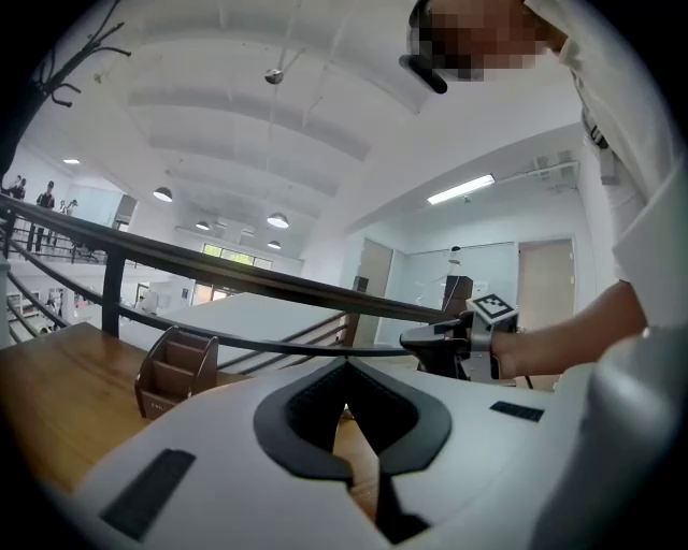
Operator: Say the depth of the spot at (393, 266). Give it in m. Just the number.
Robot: 3.91
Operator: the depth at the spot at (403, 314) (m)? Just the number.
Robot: 0.68
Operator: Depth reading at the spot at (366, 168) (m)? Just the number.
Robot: 2.67
